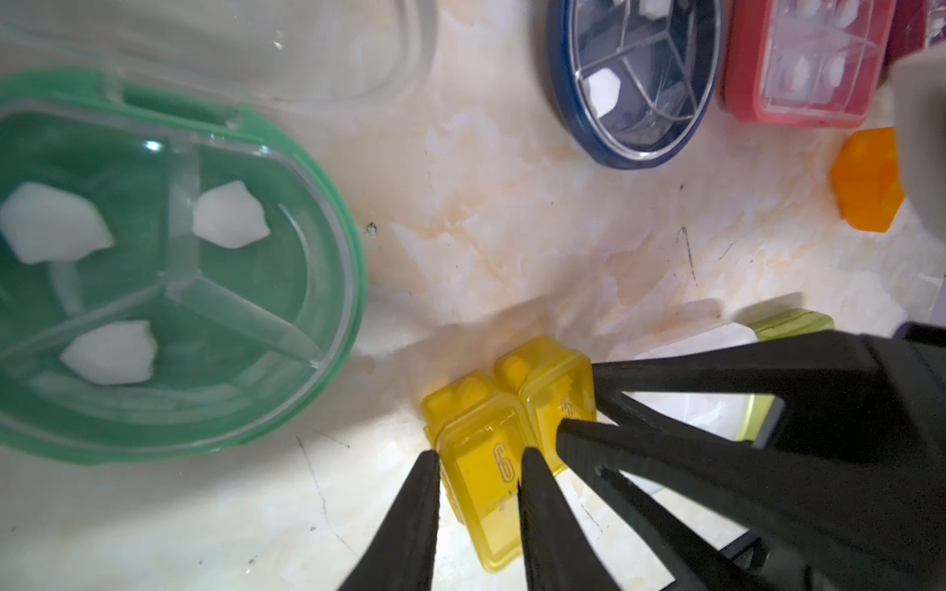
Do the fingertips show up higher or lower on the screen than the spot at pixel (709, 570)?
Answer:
Higher
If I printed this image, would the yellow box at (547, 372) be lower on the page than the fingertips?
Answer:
Nope
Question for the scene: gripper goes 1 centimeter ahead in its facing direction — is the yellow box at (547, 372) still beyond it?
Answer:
Yep
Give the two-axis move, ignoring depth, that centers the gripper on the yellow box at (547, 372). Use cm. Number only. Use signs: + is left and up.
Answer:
(-2.4, +1.4)
